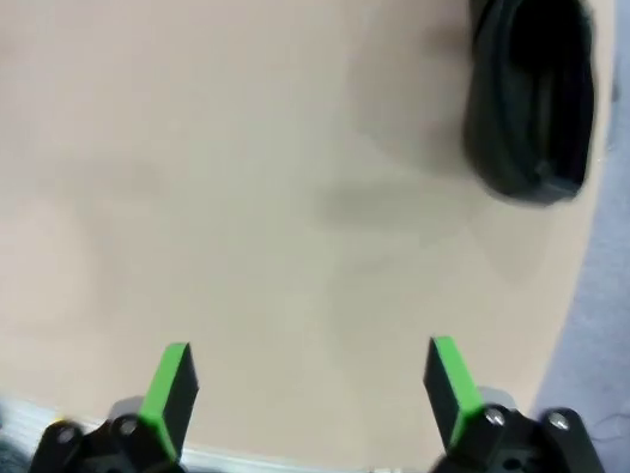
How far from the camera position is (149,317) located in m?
0.360

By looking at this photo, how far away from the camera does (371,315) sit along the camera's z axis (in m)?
0.340

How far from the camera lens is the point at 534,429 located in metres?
0.101

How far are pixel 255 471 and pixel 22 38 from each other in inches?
24.87

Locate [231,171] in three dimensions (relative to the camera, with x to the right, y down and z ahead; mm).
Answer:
(-61, -47, 312)

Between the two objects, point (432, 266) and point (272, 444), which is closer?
point (432, 266)

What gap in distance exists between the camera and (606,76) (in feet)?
0.862

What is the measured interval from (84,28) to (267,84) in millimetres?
161

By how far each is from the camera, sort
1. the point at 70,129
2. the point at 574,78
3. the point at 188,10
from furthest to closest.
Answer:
the point at 70,129 → the point at 188,10 → the point at 574,78

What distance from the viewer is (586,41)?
18.6 centimetres

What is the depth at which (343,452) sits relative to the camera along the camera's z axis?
0.392 m

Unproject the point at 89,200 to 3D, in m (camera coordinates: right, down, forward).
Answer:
(-0.189, -0.029, 0.328)

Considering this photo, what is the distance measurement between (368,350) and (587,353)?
1381 mm

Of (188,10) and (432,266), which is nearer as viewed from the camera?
(188,10)

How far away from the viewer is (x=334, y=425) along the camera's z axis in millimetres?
381

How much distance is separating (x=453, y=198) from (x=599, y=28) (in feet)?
0.597

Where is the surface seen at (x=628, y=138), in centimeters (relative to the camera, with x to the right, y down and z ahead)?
(97.7, -29.7, 107.5)

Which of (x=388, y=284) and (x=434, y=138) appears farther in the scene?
(x=388, y=284)

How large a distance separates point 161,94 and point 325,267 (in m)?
0.181

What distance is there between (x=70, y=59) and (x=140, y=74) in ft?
0.229

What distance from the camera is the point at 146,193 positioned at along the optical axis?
12.69 inches

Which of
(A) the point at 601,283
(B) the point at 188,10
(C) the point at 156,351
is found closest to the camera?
(B) the point at 188,10

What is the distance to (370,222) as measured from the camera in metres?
0.316
